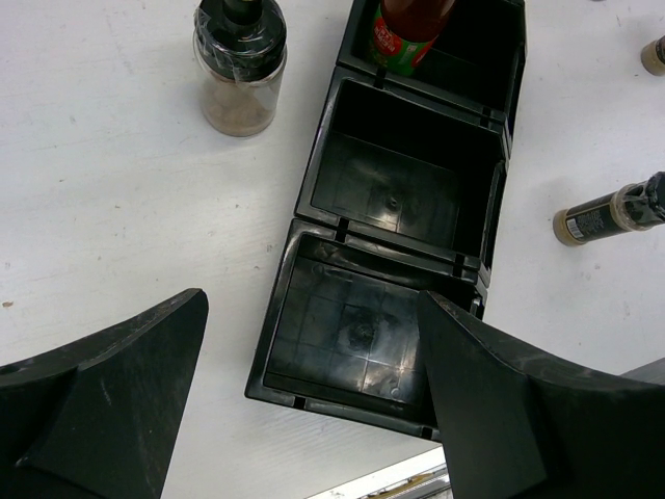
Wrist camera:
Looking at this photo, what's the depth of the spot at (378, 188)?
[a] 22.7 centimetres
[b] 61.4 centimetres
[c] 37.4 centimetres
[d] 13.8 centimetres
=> c
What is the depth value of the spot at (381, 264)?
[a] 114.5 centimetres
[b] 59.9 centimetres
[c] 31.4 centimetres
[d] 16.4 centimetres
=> c
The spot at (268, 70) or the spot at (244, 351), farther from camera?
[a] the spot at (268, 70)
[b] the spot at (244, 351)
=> b
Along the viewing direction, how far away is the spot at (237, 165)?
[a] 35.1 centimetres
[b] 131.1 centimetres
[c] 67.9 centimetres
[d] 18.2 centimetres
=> a
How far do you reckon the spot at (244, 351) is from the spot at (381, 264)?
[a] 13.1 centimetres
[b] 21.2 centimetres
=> a
